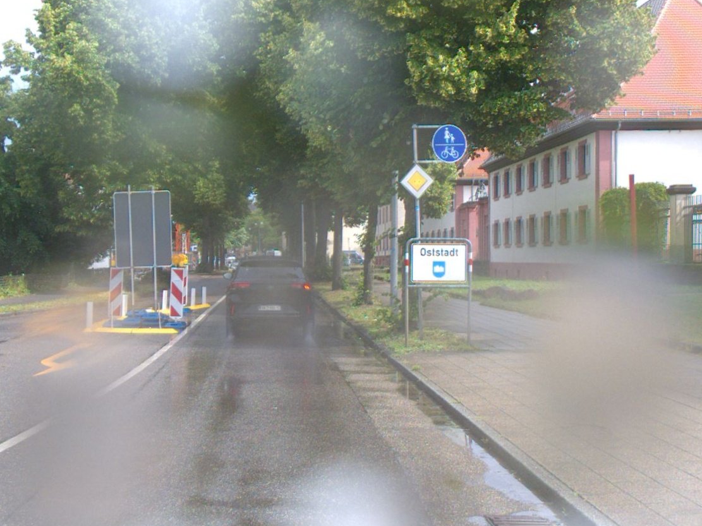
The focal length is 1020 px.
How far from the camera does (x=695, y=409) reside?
388 inches

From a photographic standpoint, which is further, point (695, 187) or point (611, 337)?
point (695, 187)

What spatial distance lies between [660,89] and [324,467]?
44240 mm

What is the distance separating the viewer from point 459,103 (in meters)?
17.4

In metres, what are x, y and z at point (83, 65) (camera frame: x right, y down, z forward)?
(-9.55, -6.74, 35.89)

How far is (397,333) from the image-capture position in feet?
61.9

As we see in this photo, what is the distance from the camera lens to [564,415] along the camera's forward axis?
31.9 ft

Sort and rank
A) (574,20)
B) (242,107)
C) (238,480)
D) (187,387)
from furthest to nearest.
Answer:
(242,107) > (187,387) > (574,20) > (238,480)

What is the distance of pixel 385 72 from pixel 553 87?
3.46 meters

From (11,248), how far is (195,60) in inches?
640

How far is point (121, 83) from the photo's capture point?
130 ft

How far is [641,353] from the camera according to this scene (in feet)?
48.3

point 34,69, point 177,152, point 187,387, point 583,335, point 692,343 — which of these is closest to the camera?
point 692,343

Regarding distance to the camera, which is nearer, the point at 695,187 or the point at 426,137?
the point at 426,137

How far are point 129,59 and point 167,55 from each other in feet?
21.1

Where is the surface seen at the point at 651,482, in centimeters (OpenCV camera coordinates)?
(201, 140, 703)

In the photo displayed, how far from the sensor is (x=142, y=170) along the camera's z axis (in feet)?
128

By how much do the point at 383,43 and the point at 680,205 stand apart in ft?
81.3

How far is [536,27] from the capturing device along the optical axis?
1987cm

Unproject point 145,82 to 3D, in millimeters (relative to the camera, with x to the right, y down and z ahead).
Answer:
(-8317, -6948, 40680)

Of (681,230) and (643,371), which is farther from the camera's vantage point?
(681,230)

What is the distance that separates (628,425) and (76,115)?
1176 inches

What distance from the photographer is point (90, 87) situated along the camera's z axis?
118 feet
